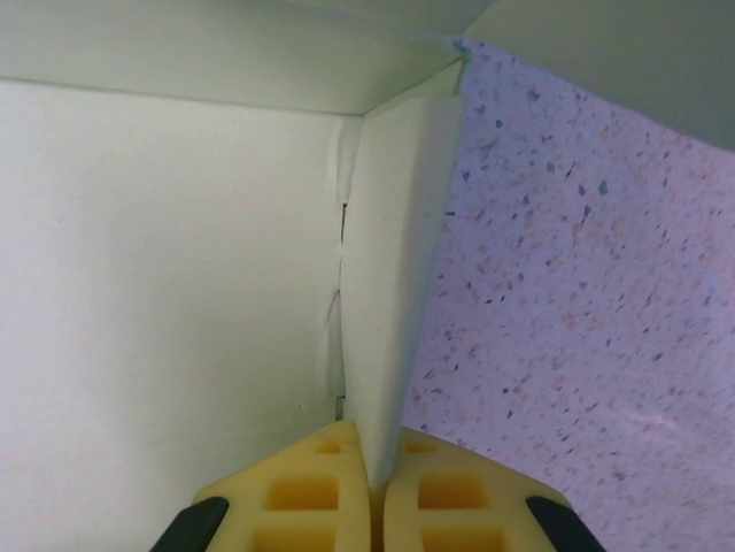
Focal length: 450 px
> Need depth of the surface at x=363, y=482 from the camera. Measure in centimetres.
I'd say 6.8 centimetres.
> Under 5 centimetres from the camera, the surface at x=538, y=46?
No
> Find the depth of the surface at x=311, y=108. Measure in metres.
0.093 metres, roughly.
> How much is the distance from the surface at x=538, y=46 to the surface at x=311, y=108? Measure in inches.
approx 2.5 inches
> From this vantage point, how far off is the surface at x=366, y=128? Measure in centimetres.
Depth: 9.4 centimetres.
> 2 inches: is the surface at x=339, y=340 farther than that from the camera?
Yes
